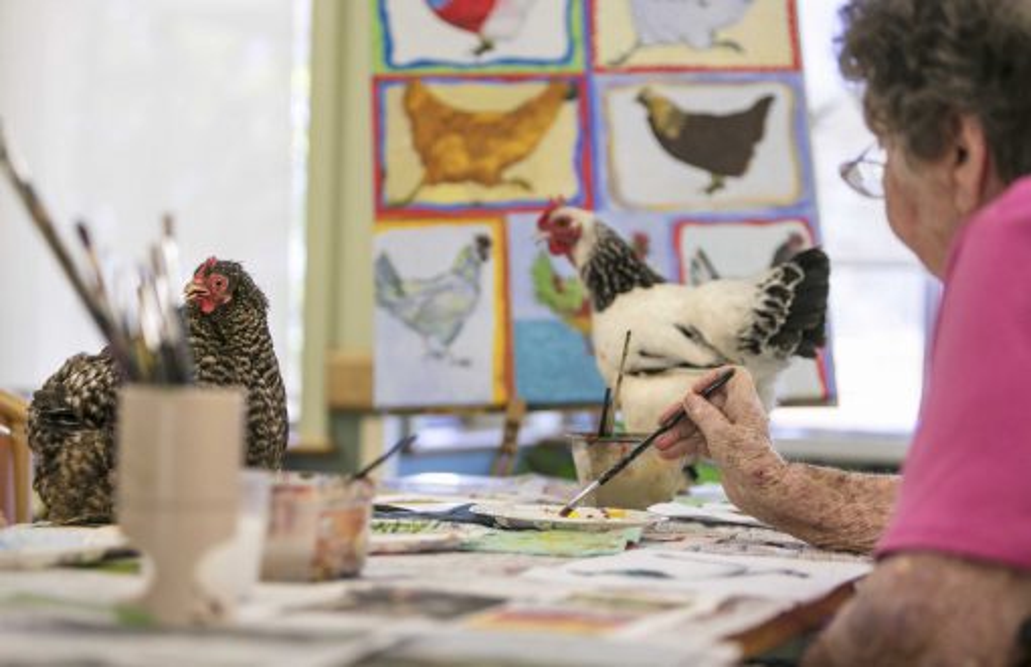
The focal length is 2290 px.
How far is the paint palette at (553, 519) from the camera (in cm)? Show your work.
Edges: (473, 513), (660, 520)
Physical span parallel to the image plane ≈ 16.6 cm
Span in pixels = √((660 − 473)² + (520 − 513)²) = 187 px
Depth = focal length × physical span / span in pixels = 2290 × 16.6 / 187 = 203.3 cm
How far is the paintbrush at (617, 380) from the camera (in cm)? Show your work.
Edges: (628, 330), (609, 431)
Physical span parallel to the image plane ≈ 11.3 cm
Span in pixels = √((628 − 609)² + (431 − 330)²) = 103 px
Depth = focal length × physical span / span in pixels = 2290 × 11.3 / 103 = 251.2 cm
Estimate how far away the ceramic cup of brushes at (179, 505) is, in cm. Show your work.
Edges: (184, 385), (175, 626)
Physical span parallel to the image plane ≈ 14.5 cm
Span in pixels = √((184 − 175)² + (626 − 385)²) = 241 px
Depth = focal length × physical span / span in pixels = 2290 × 14.5 / 241 = 137.8 cm
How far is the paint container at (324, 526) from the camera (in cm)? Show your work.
Edges: (267, 526), (369, 526)
Physical span parallel to the image plane ≈ 7.5 cm
Span in pixels = 369 − 267 = 102 px
Depth = focal length × physical span / span in pixels = 2290 × 7.5 / 102 = 168.4 cm
